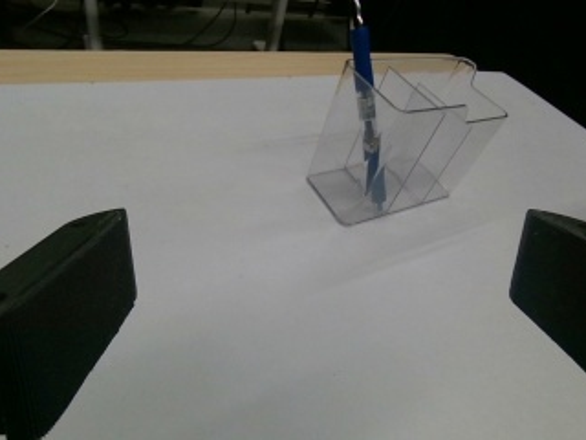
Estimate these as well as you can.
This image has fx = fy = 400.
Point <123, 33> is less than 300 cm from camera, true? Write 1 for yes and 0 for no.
1
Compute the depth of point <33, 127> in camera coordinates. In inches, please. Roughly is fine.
It's 11 in away.
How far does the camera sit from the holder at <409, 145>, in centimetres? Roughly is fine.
I'd estimate 26 cm.
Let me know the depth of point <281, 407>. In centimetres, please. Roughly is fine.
Point <281, 407> sits about 20 cm away.
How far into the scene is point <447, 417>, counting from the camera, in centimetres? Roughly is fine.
It's 22 cm away.
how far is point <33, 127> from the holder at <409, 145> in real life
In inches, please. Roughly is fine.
roughly 11 in
